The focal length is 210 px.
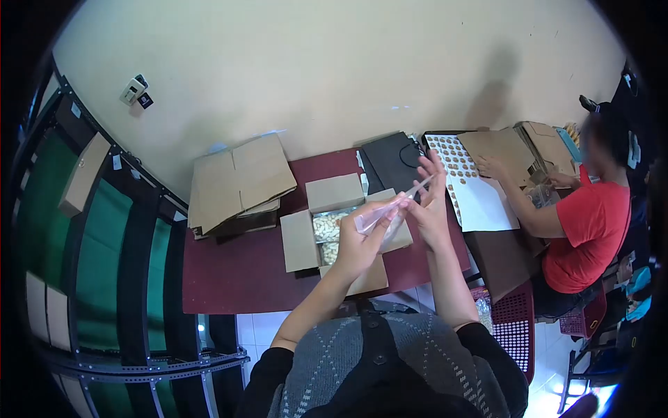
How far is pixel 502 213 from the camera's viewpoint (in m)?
0.691

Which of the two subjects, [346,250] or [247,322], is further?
[247,322]

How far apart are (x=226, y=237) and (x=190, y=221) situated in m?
0.178

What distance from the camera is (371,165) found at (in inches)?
34.42

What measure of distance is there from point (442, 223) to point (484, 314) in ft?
2.919

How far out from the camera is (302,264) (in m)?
0.642

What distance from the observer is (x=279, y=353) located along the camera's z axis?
31.0cm

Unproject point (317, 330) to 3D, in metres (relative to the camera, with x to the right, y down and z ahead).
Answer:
(-0.031, 0.189, 0.302)

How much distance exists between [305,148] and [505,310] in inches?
48.22

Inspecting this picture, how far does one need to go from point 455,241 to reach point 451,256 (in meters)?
0.434

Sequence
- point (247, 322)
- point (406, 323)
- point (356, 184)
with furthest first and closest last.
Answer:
point (247, 322)
point (356, 184)
point (406, 323)

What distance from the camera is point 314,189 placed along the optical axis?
2.399 feet

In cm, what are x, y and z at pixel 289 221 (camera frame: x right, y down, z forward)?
(-16.2, 3.1, 70.3)

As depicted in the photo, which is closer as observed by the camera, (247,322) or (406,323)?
(406,323)

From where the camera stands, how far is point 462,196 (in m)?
0.749

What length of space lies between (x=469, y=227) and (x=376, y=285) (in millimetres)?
430

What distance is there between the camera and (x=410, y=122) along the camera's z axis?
0.868 m

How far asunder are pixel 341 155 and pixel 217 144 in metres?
0.577

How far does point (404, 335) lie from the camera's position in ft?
0.855

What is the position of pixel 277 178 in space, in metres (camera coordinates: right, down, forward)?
(-0.211, -0.118, 0.723)

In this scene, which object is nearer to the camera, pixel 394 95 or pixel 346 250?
pixel 346 250

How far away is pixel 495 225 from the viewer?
67.4 cm

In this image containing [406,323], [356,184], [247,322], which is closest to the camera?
[406,323]
